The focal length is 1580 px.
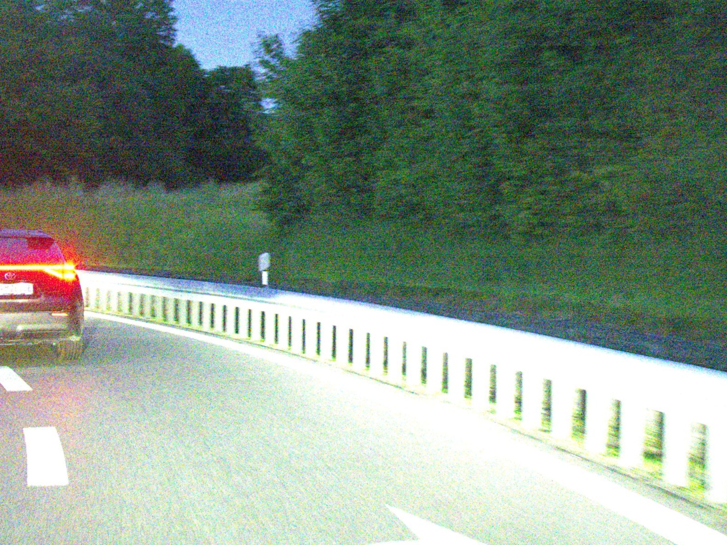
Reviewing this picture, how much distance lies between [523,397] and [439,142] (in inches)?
474

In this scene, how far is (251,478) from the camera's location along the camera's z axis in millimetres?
10012

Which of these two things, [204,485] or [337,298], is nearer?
[204,485]

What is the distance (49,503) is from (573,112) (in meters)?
11.8

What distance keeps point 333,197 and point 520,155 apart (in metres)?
7.39

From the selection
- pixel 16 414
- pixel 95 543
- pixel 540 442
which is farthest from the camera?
pixel 16 414

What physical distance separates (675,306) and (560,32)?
675 centimetres

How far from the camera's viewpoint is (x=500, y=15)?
2210 centimetres

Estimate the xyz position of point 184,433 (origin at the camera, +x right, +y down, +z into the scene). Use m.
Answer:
(-1.38, 1.24, 12.26)

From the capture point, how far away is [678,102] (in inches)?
680

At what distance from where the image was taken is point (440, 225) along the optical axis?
82.0 ft

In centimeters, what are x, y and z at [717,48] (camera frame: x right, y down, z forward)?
(383, -241, 1716)

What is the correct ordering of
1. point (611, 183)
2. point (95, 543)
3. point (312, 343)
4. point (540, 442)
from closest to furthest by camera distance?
point (95, 543) < point (540, 442) < point (611, 183) < point (312, 343)

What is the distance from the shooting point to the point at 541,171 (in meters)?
20.5

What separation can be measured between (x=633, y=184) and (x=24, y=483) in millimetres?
9200

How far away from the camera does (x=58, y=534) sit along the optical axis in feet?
27.1

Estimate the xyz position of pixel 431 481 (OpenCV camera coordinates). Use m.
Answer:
(0.43, 1.30, 9.94)

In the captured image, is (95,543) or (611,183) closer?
(95,543)

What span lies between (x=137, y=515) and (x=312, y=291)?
45.7ft

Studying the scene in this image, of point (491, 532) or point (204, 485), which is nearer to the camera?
point (491, 532)

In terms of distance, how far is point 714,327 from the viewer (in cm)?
1234

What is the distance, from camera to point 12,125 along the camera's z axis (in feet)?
183

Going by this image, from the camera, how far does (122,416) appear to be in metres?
13.4
